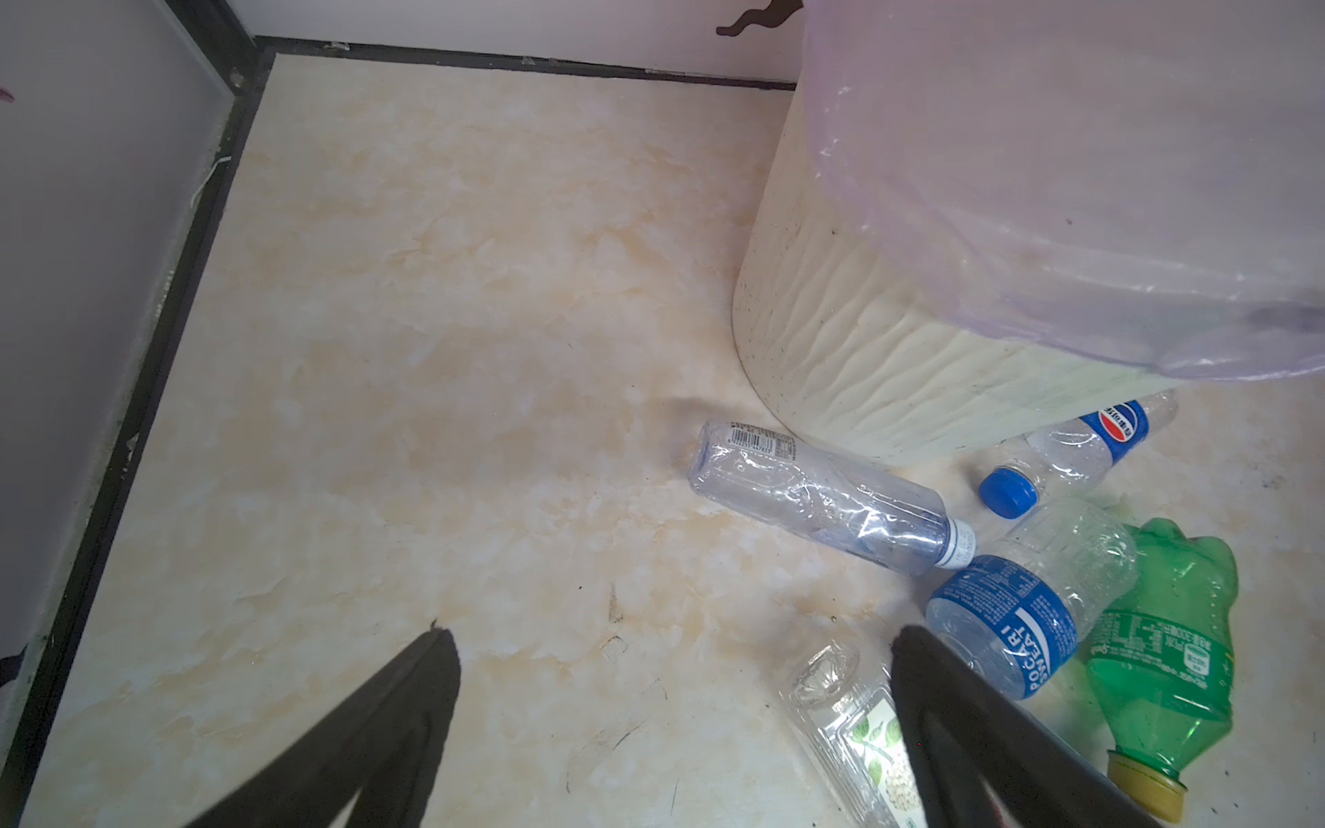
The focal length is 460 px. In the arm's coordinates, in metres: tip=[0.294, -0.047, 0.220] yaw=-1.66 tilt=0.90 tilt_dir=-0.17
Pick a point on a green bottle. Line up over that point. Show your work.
Green bottle: at (1161, 642)
Where the gripper would land: (631, 634)
Error right in the image ≈ 0.312 m
Error up in the image ≈ -0.008 m
Image right, in the arm's axes = (cos(yaw), sin(yaw)) = (cos(-1.66), sin(-1.66)) = (-0.089, -0.996)
Image up, in the arm's axes = (-sin(yaw), cos(yaw)) = (0.996, -0.089)
Move = error right * image right + error up * image up = 0.312 * (-0.089, -0.996) + (-0.008) * (0.996, -0.089) = (-0.036, -0.310) m
Target = tip + move = (0.294, -0.047) + (-0.036, -0.310) = (0.258, -0.357) m
Distance to move = sqrt((-0.036)^2 + (-0.310)^2) = 0.312 m
Lined up before the move (within 0.02 m)? 0.312 >= 0.02, so no
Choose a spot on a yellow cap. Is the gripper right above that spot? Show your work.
Yellow cap: at (1156, 791)
Where the gripper would land: (631, 634)
Error right in the image ≈ 0.286 m
Error up in the image ≈ -0.076 m
Image right, in the arm's axes = (cos(yaw), sin(yaw)) = (cos(-1.66), sin(-1.66)) = (-0.089, -0.996)
Image up, in the arm's axes = (-sin(yaw), cos(yaw)) = (0.996, -0.089)
Move = error right * image right + error up * image up = 0.286 * (-0.089, -0.996) + (-0.076) * (0.996, -0.089) = (-0.101, -0.278) m
Target = tip + move = (0.294, -0.047) + (-0.101, -0.278) = (0.193, -0.325) m
Distance to move = sqrt((-0.101)^2 + (-0.278)^2) = 0.296 m
Lined up (within 0.02 m)? 0.296 >= 0.02, so no
